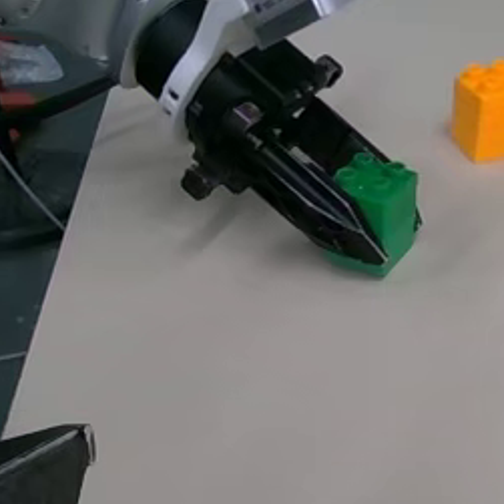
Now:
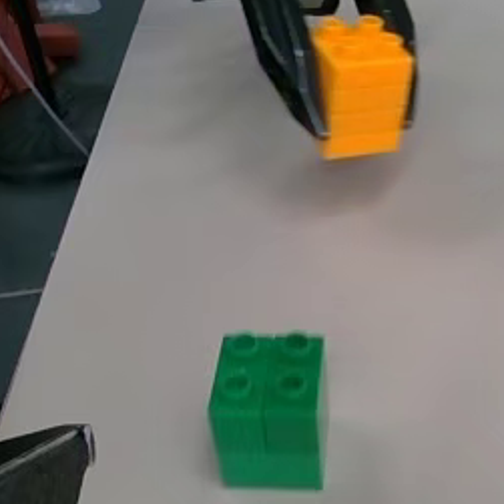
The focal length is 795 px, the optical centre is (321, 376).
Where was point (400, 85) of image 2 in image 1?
moved
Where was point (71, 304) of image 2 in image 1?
[45, 395]
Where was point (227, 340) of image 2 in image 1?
moved
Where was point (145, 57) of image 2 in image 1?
[112, 140]
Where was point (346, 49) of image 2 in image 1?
moved
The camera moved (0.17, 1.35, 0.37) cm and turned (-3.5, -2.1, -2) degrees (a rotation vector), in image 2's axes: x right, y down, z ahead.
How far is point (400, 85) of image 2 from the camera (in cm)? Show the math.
Match in image 1: it moved, so can't triangulate
Estimated depth ~ 28.3 cm
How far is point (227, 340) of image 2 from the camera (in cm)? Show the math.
Match in image 1: it moved, so can't triangulate
Estimated depth ~ 23.1 cm
